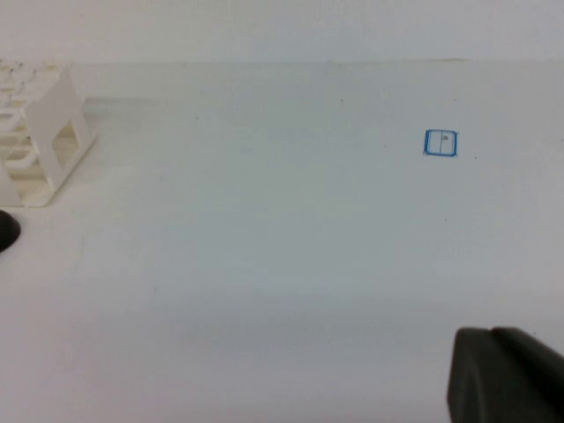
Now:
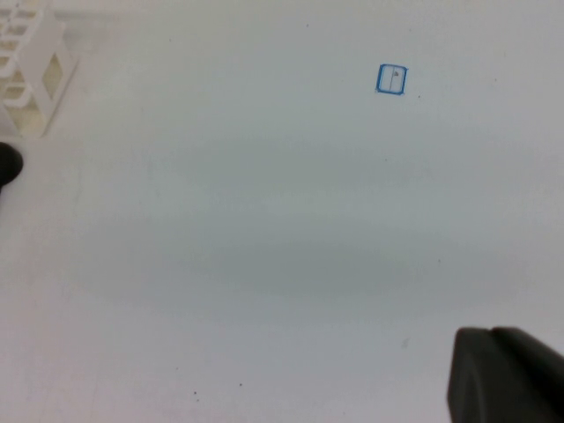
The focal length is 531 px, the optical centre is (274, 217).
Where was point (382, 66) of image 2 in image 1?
[428, 131]
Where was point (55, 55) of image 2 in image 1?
[70, 123]
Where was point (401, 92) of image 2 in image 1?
[453, 154]
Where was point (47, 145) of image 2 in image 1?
[50, 215]
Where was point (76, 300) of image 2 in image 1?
[55, 387]
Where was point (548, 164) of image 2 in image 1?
out of view
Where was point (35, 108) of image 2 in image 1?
[43, 177]
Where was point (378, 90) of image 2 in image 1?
[427, 153]
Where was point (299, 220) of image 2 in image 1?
[343, 288]
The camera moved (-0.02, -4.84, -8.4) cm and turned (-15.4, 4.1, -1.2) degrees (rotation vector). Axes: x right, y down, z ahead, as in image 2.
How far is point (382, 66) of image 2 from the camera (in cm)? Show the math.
Match in image 1: (428, 131)
Lens distortion: small
With the camera's turn undone = (428, 131) rotated by (15.4, -4.1, 1.2) degrees = (402, -20)
Disparity in y = -20 - 66 = -86 px
Pixels from centre = -20 - 217 = -237 px
Depth = (focal length · move down - pixels from centre · move ahead) / disparity = (531 · (-4.84) - (-237) · (-8.4)) / (-86) = (-2570.04 - 1990.8) / (-86) = -4560.84 / (-86) = 53.0 cm
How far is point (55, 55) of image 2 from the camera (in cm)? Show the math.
Match in image 1: (70, 123)
Lens distortion: small
With the camera's turn undone = (70, 123) rotated by (15.4, -4.1, 1.2) degrees = (7, -47)
Disparity in y = -47 - 55 = -102 px
Pixels from centre = -47 - 217 = -264 px
Depth = (focal length · move down - pixels from centre · move ahead) / disparity = (531 · (-4.84) - (-264) · (-8.4)) / (-102) = (-2570.04 - 2217.6) / (-102) = -4787.64 / (-102) = 46.9 cm
